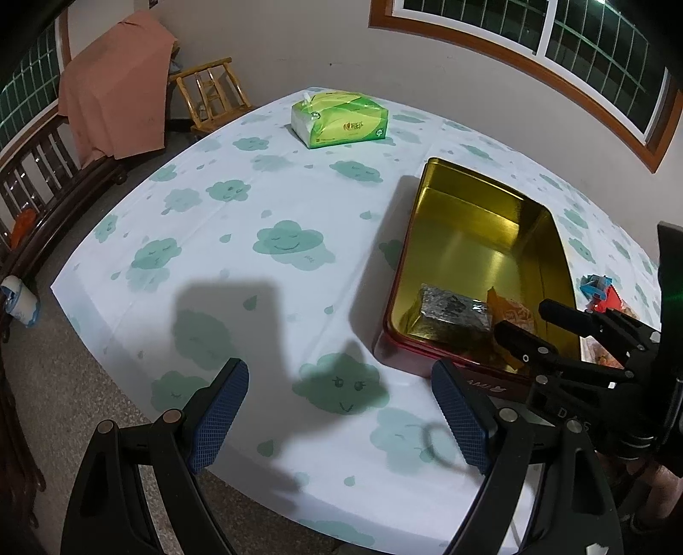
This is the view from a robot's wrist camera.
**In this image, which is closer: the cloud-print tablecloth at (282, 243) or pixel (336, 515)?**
Pixel (336, 515).

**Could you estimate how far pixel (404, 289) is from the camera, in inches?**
~8.9 inches.

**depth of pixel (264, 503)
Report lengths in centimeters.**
~13.0 centimeters.

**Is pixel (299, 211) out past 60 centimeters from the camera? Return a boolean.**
False

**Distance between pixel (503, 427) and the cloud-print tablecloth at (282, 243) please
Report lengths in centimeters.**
~22.9 centimeters.

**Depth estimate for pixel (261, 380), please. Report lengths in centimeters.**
~17.7 centimeters.

